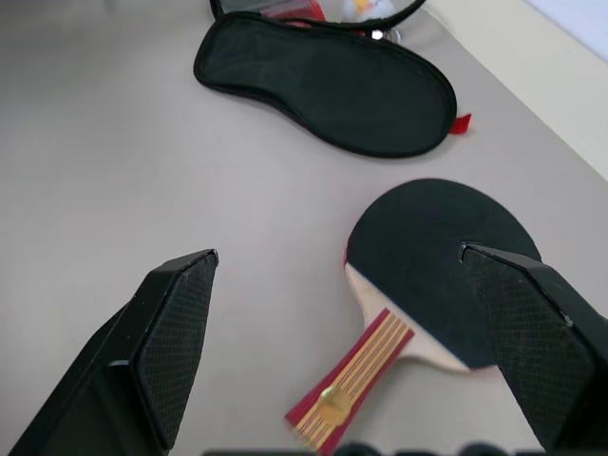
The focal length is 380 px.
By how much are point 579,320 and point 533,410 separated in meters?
0.022

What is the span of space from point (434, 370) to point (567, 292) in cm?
20.2

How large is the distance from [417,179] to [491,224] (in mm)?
71

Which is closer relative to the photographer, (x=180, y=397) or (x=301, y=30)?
(x=180, y=397)

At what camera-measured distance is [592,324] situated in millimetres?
65

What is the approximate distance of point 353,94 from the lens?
0.375 m

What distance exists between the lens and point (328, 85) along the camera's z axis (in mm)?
377

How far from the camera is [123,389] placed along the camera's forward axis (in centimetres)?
6.1

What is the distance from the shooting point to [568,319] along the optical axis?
0.066 meters

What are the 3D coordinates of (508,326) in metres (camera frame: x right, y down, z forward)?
(0.047, 0.022, 0.083)

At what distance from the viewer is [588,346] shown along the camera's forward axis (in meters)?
0.061

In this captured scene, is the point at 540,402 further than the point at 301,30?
No

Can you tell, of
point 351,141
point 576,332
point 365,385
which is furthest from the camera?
point 351,141

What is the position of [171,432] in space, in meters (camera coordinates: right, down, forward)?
(-0.025, 0.039, 0.072)

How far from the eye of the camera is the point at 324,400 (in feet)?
0.696

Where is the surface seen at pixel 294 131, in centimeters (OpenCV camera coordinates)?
(-0.4, -9.1, 35.1)

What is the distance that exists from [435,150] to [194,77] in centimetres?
24.9

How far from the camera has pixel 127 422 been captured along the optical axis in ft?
0.207

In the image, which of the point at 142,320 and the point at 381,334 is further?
the point at 381,334

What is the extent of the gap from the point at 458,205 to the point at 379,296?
11.3 cm

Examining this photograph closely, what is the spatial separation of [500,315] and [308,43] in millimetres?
392

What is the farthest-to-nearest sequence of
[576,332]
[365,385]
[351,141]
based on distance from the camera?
[351,141] > [365,385] > [576,332]

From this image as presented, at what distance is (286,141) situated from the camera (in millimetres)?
343
